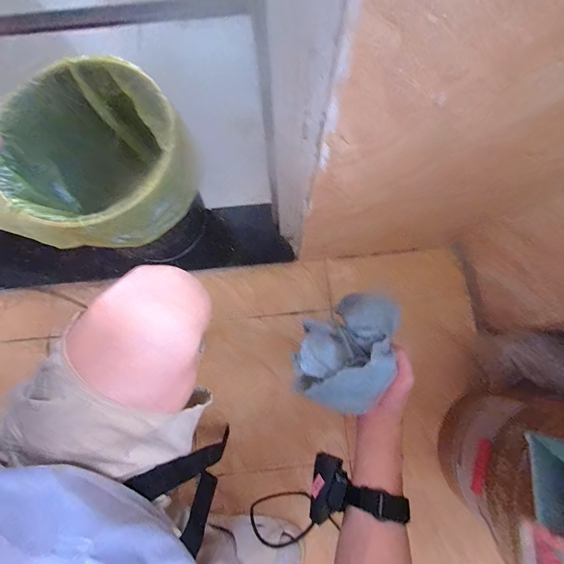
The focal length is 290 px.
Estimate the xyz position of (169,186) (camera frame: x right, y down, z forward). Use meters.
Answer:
(-0.153, -0.130, 0.397)

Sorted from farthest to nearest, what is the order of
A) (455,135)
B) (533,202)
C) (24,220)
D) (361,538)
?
(533,202) > (24,220) > (361,538) > (455,135)

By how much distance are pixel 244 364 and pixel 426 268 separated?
0.442 meters

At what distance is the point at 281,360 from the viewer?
0.597 m

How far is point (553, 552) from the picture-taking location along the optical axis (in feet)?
0.737

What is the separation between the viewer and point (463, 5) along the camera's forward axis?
0.494 ft

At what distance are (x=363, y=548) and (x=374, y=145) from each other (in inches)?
15.75

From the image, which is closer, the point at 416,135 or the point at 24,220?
the point at 416,135

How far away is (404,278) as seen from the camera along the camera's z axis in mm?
659

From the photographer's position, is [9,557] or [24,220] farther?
[24,220]

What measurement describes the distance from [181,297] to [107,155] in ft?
1.353

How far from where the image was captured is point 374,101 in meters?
0.208

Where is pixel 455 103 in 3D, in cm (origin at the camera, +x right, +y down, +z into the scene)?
(12.9, -13.2, 21.6)

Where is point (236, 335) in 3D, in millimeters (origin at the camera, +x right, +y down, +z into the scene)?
(-95, 112, 610)

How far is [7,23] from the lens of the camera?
73.4cm

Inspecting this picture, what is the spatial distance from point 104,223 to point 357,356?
1.167 ft

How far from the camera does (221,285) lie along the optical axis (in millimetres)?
621

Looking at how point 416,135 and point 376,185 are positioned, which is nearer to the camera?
point 416,135

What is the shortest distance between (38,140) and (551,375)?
89.3 centimetres

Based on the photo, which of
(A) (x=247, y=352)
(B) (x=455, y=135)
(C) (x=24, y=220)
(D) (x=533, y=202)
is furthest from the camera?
(A) (x=247, y=352)

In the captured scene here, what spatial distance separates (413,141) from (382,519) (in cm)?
38.2

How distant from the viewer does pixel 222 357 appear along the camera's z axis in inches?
23.79

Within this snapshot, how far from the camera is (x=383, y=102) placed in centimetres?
21.0
